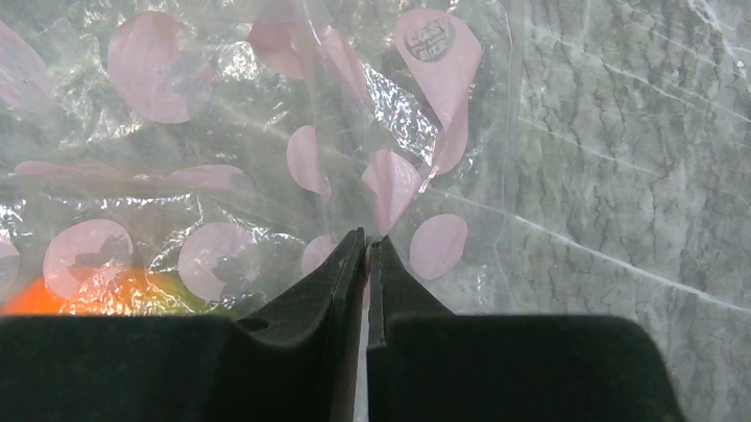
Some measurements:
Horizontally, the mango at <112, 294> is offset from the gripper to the left.
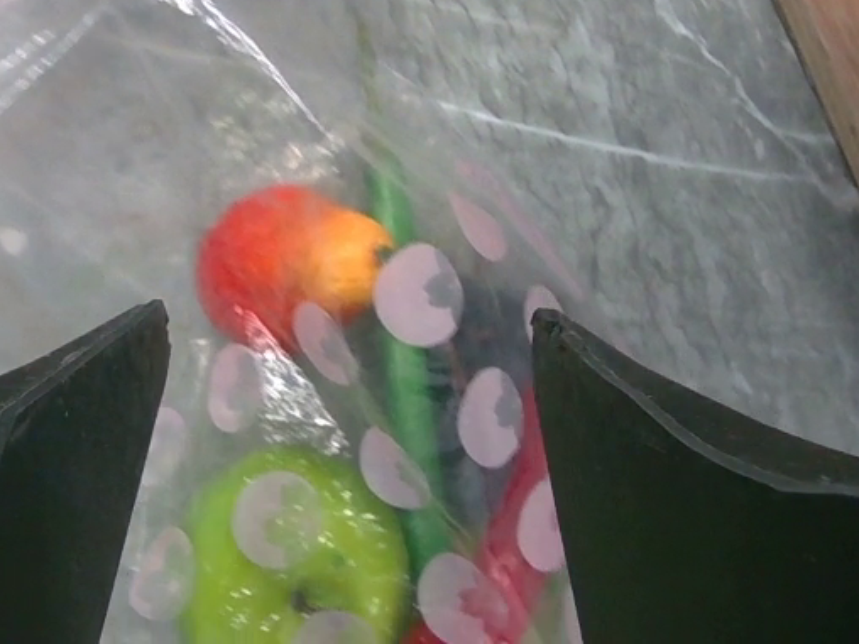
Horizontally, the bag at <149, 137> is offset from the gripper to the left.
